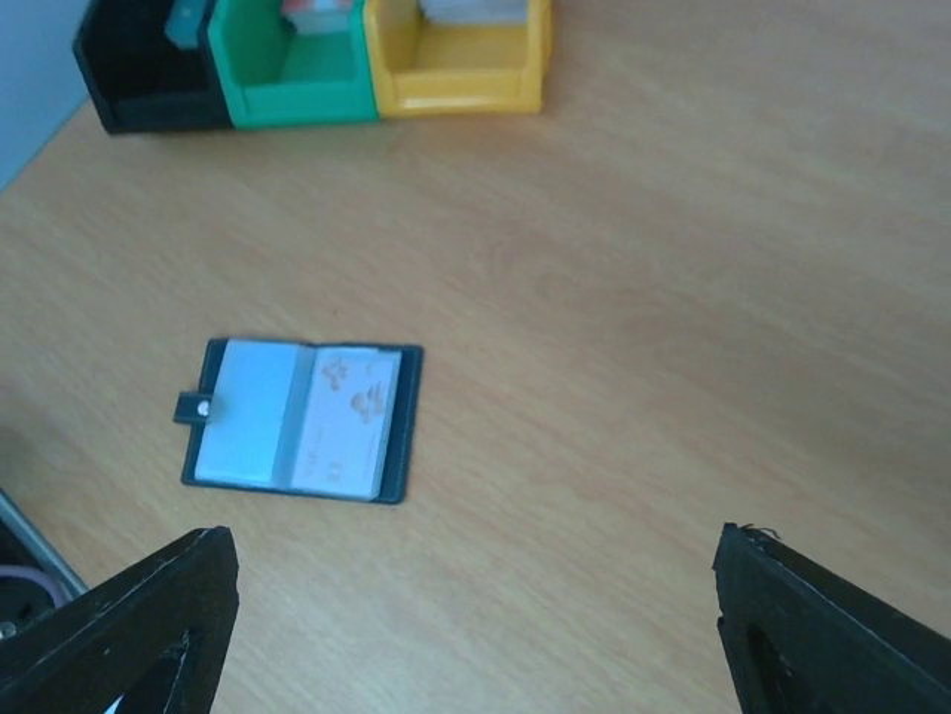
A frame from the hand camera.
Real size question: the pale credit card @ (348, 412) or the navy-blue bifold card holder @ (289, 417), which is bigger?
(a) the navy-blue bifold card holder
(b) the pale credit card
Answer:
(a)
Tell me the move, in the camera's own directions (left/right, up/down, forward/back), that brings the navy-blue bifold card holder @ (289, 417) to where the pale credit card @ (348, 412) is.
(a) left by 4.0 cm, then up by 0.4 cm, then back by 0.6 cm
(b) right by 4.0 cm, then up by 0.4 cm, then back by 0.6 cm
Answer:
(b)
